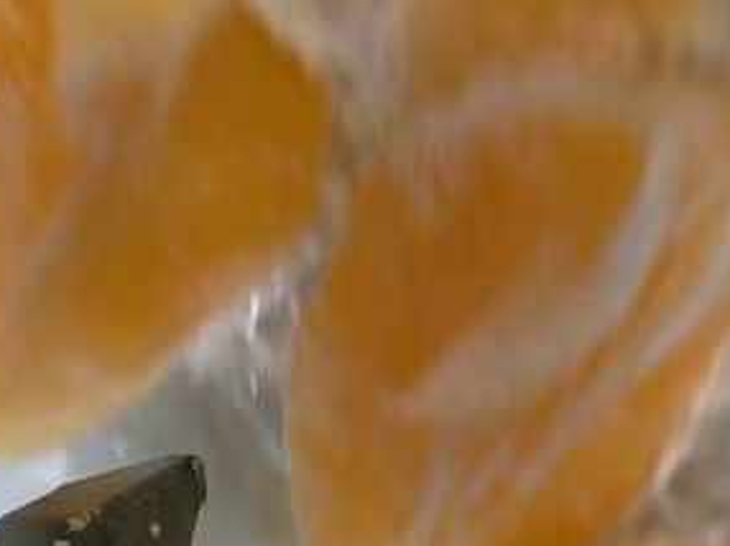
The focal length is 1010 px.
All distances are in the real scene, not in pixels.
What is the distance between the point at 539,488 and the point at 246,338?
0.04m

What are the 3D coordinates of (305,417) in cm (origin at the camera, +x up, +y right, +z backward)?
(-1.4, -0.6, -9.5)

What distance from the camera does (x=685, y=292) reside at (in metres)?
0.08

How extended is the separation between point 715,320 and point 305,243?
0.129ft

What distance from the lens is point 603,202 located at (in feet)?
0.26

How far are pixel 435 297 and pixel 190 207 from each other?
0.087 ft

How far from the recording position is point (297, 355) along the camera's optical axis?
97mm

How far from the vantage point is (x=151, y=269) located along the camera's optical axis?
0.10 metres

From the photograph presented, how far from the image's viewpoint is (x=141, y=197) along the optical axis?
98mm

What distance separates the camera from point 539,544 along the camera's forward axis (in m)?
0.09

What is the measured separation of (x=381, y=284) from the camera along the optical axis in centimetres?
8.9

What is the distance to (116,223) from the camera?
99 millimetres

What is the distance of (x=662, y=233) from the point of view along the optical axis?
0.08 m

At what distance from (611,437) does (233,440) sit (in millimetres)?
46

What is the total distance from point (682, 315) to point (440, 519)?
28mm

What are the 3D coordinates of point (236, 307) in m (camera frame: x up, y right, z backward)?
(-0.004, -0.013, -0.103)

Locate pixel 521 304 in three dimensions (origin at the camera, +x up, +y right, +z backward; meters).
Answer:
(-0.003, 0.013, -0.083)

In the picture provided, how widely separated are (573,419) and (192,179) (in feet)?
0.14
